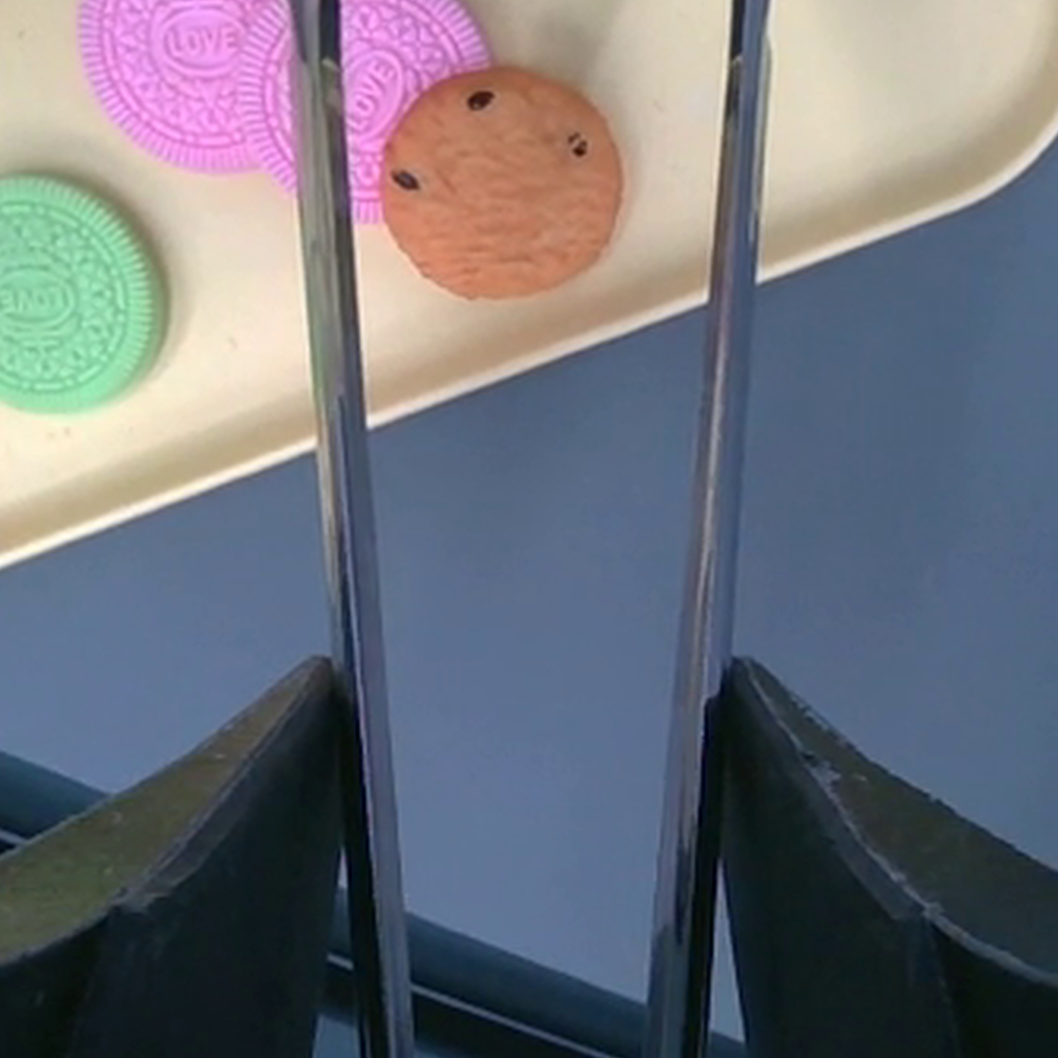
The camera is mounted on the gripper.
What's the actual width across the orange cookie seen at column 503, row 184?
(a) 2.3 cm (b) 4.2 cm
(b) 4.2 cm
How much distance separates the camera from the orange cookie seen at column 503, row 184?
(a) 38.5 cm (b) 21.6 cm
(b) 21.6 cm
